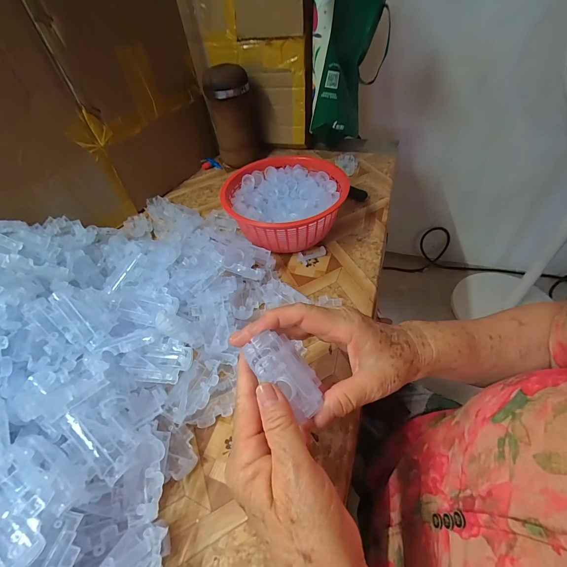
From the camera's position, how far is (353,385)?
0.24 metres

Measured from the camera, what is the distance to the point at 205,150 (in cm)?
73.7

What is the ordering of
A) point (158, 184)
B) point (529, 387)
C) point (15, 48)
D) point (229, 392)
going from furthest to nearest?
point (158, 184) → point (15, 48) → point (229, 392) → point (529, 387)

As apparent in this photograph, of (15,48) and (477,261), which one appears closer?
(15,48)

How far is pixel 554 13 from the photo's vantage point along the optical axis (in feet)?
2.48

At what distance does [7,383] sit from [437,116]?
1150 mm

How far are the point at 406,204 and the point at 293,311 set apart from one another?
4.141 ft

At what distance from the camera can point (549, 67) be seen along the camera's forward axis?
89.8 cm

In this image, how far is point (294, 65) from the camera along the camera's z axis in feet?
2.15

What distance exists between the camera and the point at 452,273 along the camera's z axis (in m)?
1.46

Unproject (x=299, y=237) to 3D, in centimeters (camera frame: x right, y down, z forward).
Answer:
(2.3, -6.6, 44.0)

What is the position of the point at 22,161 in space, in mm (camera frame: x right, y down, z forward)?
(-363, -169, 431)

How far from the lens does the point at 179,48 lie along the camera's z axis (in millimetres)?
604

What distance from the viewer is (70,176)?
484 mm

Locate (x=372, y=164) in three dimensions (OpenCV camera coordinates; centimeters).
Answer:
(19.1, -25.4, 66.0)

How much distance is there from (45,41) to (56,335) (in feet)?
1.29

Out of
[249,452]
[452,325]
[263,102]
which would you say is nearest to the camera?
[249,452]

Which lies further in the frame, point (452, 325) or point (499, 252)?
point (499, 252)

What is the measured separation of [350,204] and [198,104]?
1.349 ft

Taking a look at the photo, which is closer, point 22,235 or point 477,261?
point 22,235

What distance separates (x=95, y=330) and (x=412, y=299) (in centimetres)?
129.2

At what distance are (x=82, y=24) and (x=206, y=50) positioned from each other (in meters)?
0.30

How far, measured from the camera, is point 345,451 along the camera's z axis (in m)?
0.29
